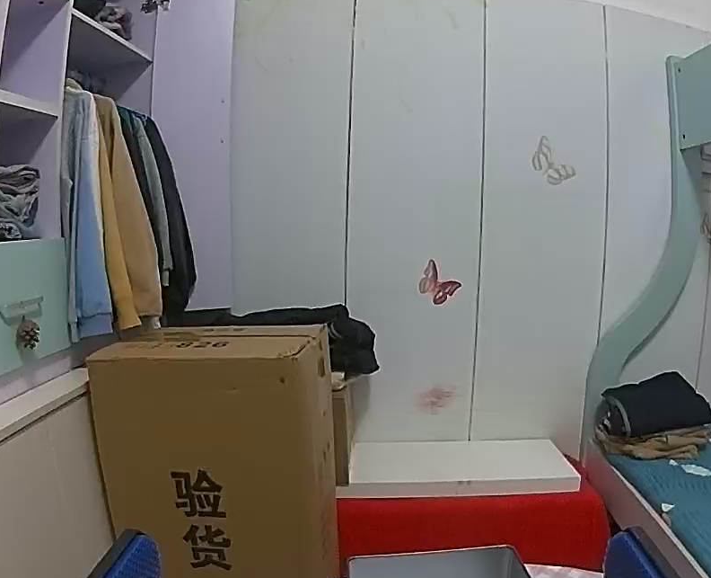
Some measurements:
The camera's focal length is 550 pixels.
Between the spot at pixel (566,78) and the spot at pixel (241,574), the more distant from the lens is the spot at pixel (566,78).
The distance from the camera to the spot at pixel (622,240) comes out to one hundred sixty-four centimetres.
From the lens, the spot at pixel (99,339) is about one hundred twenty centimetres away.
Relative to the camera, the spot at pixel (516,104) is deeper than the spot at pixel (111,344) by forty-nine centimetres.
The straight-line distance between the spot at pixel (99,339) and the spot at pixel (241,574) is sixty-two centimetres.
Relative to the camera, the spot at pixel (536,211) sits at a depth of one hundred sixty-five centimetres.
